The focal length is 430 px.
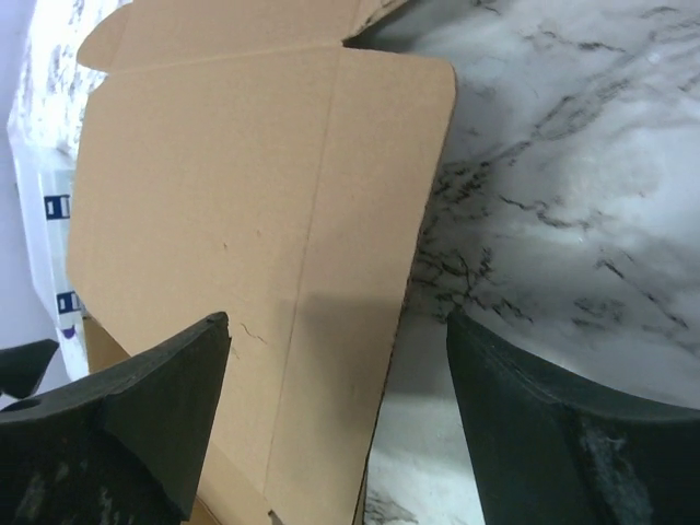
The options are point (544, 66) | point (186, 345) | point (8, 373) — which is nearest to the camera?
point (186, 345)

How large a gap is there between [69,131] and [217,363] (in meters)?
0.497

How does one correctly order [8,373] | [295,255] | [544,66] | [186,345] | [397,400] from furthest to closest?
1. [8,373]
2. [397,400]
3. [295,255]
4. [544,66]
5. [186,345]

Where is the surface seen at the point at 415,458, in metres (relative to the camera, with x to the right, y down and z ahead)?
(0.029, 0.090, 0.199)

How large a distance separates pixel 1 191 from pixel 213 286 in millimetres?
863

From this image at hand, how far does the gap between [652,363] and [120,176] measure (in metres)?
0.306

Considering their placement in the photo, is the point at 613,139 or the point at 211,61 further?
the point at 211,61

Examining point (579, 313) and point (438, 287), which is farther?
point (438, 287)

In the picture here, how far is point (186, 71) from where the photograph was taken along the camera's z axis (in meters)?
0.222

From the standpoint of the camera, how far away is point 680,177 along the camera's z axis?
0.367 ft

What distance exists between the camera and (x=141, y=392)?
0.085m

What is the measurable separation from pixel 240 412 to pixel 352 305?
0.289 ft

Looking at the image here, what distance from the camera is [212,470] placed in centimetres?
37.0

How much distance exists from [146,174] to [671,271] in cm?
26.1

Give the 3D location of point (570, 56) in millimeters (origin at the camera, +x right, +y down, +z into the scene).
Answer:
(64, -62, 125)

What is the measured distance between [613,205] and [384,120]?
72 millimetres

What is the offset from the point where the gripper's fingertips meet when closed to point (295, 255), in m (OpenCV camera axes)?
(-0.016, -0.023, 0.011)

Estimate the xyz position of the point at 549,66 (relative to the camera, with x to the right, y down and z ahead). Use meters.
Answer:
(0.060, -0.061, 0.129)

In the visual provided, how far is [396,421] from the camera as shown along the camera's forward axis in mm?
203

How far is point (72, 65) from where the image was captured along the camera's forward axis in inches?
17.49

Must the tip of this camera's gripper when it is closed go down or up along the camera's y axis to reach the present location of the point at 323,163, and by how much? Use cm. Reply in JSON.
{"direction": "up", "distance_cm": 5.5}

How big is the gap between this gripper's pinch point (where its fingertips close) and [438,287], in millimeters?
47

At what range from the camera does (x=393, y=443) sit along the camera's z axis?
207 mm

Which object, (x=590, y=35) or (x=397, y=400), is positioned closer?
(x=590, y=35)

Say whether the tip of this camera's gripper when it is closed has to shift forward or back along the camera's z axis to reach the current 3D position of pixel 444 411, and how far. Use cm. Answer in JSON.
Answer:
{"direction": "forward", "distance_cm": 3.2}

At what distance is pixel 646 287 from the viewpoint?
0.122 meters

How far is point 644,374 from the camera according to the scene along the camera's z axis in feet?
0.414
